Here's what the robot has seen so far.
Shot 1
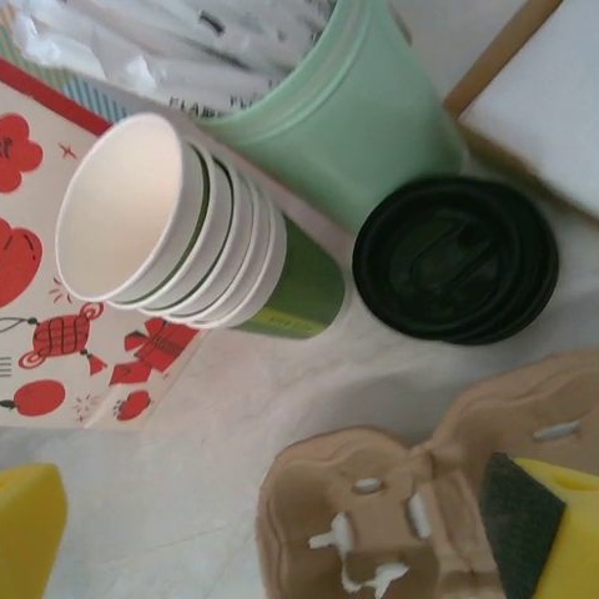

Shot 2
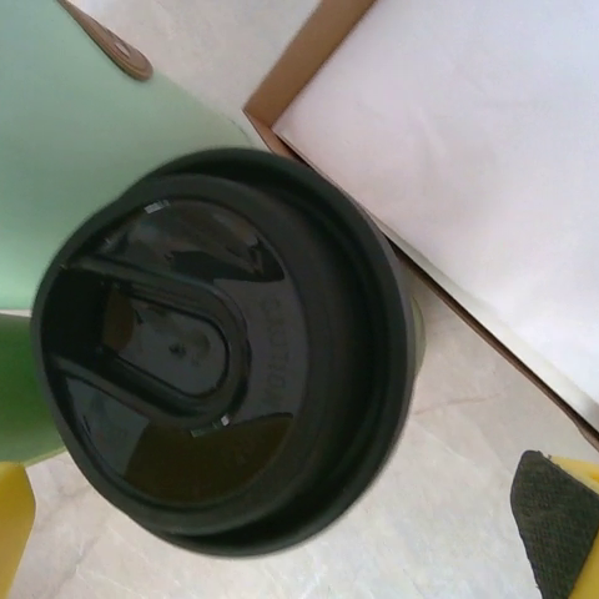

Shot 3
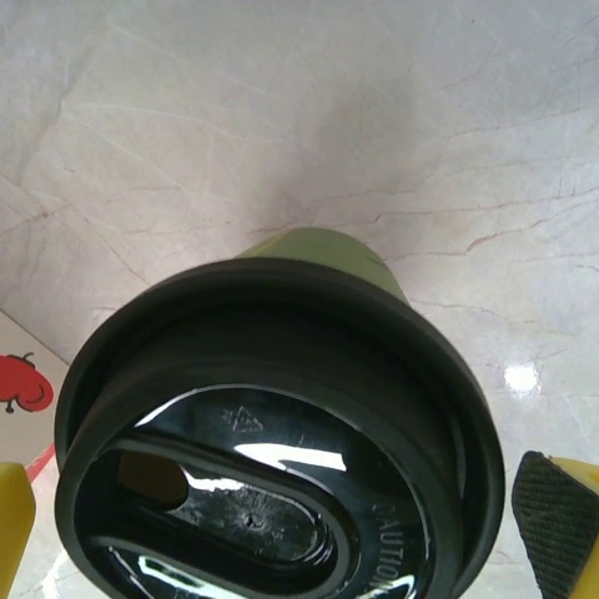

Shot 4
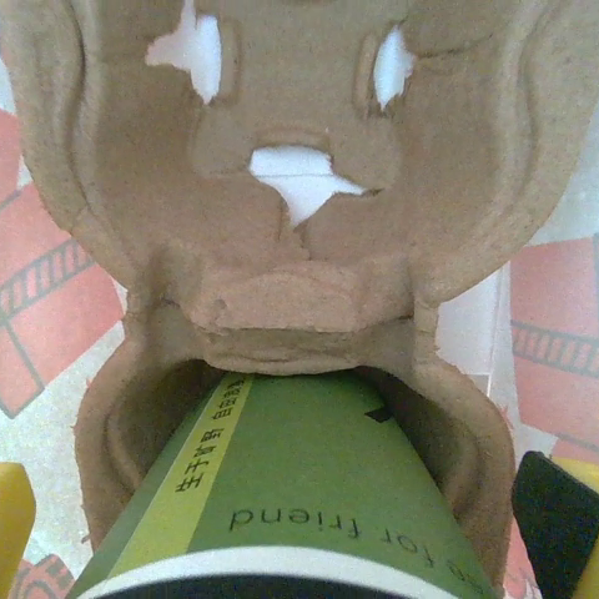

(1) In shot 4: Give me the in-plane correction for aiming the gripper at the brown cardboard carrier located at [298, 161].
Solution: 7 mm to the right and 47 mm up should do it.
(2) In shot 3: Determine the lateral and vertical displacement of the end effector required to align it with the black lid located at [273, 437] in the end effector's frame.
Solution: Translate 0 mm to the left and 18 mm up.
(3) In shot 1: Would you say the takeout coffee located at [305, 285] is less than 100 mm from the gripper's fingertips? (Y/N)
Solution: N
